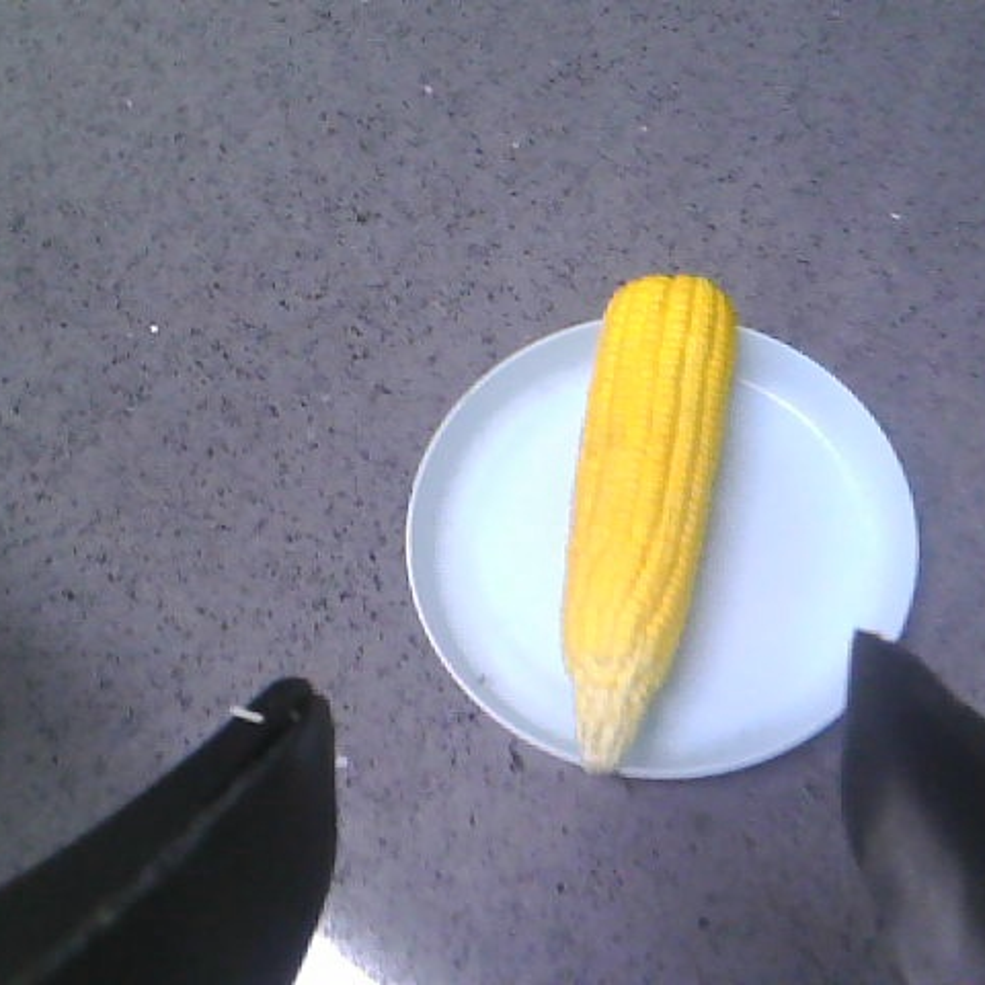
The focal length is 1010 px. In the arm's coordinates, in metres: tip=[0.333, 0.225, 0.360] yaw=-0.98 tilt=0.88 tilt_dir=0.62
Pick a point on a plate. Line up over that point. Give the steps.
Plate: pixel (811, 548)
Where the gripper would land: (630, 946)
Offset right in the image ~ 0.073 m
Offset up in the image ~ 0.130 m
Image right, in the arm's axes = (cos(yaw), sin(yaw)) = (cos(-0.98), sin(-0.98)) = (0.557, -0.830)
Image up, in the arm's axes = (-sin(yaw), cos(yaw)) = (0.830, 0.557)
Move = offset right * image right + offset up * image up = 0.073 * (0.557, -0.830) + 0.130 * (0.830, 0.557) = (0.149, 0.012) m
New position = tip + move = (0.333, 0.225) + (0.149, 0.012) = (0.482, 0.237) m
Length of the move = sqrt(0.149**2 + 0.012**2) = 0.149 m
Already lined up (within 0.02 m)? 0.149 >= 0.02, so no
